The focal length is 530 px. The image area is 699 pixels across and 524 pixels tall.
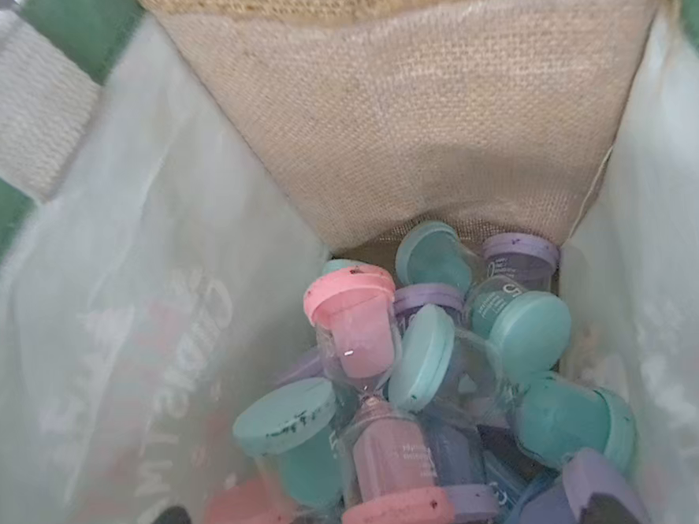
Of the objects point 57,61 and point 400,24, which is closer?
point 57,61

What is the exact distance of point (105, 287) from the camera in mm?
161

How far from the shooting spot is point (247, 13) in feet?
0.52

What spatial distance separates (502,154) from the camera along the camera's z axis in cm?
22.7

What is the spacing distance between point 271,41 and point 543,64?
90mm

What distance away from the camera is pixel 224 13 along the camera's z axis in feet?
0.52

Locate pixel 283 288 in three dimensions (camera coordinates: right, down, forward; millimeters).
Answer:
(-34, 12, 270)

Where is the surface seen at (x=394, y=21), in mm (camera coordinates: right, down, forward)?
(14, -69, 159)

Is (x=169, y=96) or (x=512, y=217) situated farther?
(x=512, y=217)

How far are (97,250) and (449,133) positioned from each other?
0.451 ft

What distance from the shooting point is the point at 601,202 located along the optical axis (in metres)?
0.24

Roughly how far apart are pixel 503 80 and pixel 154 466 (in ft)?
0.57

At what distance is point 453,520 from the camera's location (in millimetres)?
206

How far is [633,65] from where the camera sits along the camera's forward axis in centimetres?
17.2

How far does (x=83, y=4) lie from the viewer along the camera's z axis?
140mm

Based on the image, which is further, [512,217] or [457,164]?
[512,217]

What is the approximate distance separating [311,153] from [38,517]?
0.513ft
